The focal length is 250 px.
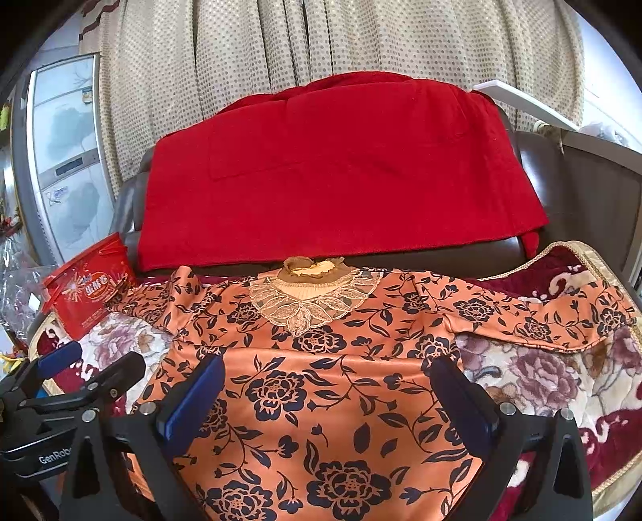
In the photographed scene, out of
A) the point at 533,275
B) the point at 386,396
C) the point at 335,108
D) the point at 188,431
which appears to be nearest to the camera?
the point at 188,431

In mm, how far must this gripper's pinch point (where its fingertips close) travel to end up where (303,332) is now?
203

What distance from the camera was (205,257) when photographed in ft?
1.92

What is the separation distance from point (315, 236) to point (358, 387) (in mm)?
355

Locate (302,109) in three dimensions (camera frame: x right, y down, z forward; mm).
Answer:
(-59, -465, 558)

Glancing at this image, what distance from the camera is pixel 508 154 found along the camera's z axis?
1.326ft

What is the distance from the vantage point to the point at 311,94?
0.56 meters

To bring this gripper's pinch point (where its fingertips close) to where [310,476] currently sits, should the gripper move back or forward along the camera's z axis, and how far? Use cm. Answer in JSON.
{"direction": "forward", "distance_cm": 3.9}

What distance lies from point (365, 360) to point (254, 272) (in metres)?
0.39

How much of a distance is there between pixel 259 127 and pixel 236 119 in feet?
0.37

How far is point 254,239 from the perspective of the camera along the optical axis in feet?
1.83

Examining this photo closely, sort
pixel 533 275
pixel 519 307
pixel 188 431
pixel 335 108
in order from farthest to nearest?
1. pixel 335 108
2. pixel 533 275
3. pixel 519 307
4. pixel 188 431

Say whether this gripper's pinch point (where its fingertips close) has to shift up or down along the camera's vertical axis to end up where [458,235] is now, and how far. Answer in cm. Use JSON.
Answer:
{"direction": "up", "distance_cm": 12.6}

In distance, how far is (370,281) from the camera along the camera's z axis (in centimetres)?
44.5

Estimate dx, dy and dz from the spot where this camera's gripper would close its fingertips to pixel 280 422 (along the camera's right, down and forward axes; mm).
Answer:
(-46, 111, 88)

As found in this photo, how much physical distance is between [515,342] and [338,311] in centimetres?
27.1

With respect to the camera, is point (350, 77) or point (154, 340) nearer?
point (154, 340)

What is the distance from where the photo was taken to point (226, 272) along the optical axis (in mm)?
581

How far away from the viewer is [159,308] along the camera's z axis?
41.6 centimetres

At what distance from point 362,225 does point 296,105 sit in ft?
1.36

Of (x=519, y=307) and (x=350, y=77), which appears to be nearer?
(x=519, y=307)

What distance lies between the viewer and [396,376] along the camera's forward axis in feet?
0.80

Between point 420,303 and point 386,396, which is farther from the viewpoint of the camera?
point 420,303

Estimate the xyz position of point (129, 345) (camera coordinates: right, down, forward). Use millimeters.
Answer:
(-348, 121, 325)

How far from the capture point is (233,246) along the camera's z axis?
0.57 m

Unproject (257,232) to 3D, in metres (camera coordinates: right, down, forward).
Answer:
(-0.156, -0.108, 0.558)

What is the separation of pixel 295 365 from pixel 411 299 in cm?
21.3
